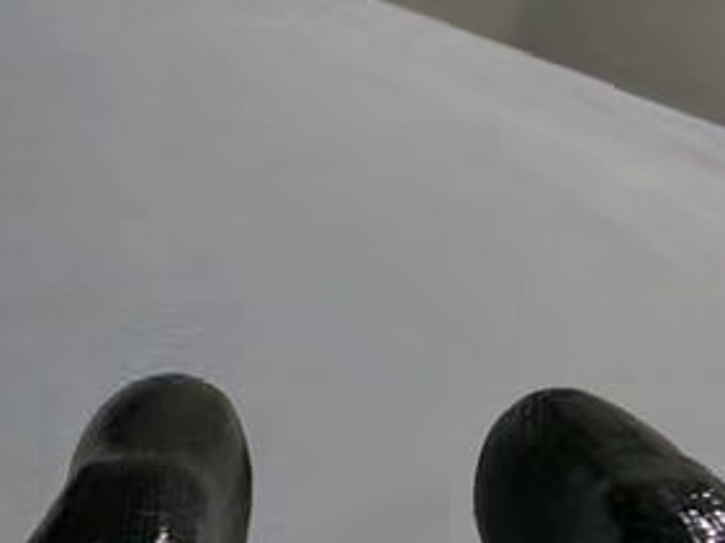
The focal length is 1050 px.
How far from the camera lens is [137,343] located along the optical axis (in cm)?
23.5

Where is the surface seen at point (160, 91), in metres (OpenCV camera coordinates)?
(-0.078, -0.070, 0.407)

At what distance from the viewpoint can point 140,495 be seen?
0.234 feet

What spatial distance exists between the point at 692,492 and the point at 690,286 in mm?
401

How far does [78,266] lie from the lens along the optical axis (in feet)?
0.839

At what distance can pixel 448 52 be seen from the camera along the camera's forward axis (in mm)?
730

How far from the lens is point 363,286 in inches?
12.45

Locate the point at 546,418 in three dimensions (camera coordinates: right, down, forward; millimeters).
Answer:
(17, 13, 95)

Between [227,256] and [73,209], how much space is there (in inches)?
1.77

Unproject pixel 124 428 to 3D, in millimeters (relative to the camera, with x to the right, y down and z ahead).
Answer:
(-20, 13, 87)

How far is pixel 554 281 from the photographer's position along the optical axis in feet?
1.290

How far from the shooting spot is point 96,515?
0.227 feet

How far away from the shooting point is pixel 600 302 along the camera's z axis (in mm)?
393

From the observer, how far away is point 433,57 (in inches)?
27.56

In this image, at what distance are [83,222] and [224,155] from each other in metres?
0.101
